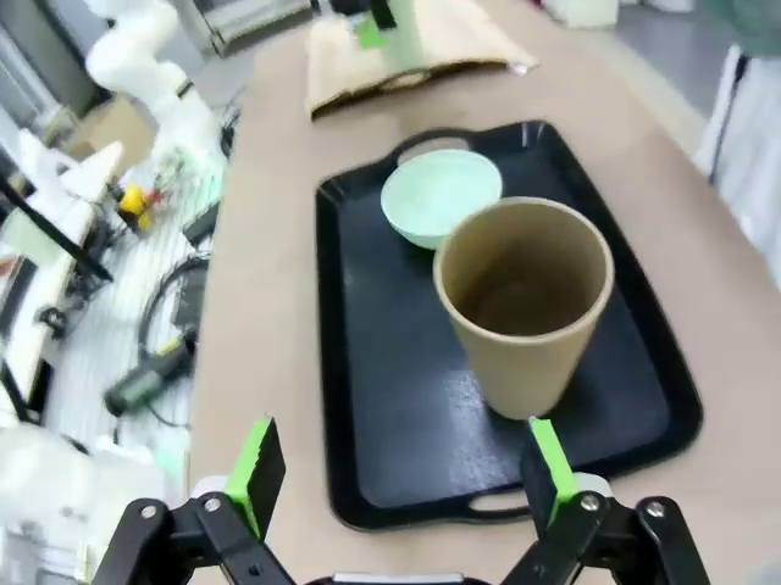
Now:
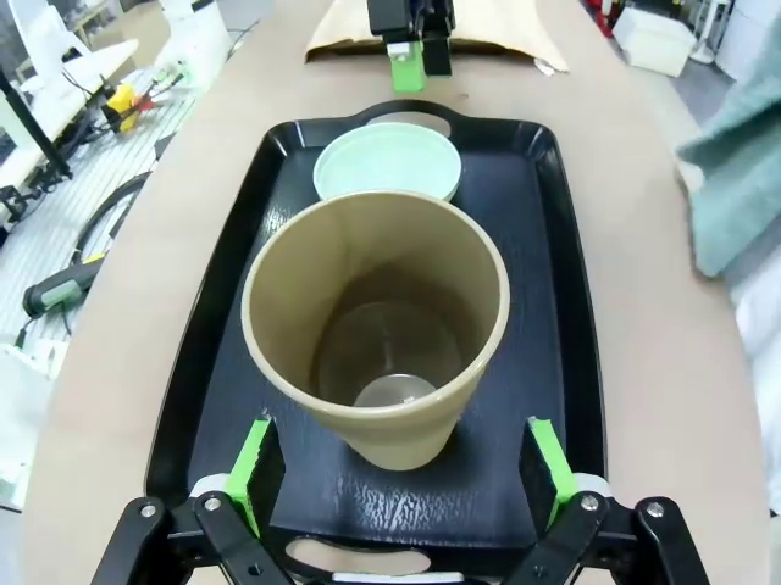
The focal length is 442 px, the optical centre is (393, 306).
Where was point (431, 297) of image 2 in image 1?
[538, 271]
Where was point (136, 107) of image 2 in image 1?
[148, 203]
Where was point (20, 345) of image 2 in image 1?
[117, 443]
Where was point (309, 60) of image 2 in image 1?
[314, 119]
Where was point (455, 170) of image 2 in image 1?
[495, 178]
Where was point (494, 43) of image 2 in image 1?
[470, 60]
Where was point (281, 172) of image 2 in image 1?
[338, 220]
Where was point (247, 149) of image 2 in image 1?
[295, 209]
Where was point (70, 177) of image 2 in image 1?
[111, 280]
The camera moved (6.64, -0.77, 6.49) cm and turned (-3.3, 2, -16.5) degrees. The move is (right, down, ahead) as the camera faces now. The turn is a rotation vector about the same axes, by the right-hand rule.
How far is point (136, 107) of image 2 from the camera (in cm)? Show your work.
Same point in image 1: (148, 203)
Lens distortion: too large to triangulate
Depth by eye: about 74.2 cm
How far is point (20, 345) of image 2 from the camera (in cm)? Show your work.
Same point in image 1: (117, 443)
Lens distortion: too large to triangulate
Depth by eye: about 45.0 cm
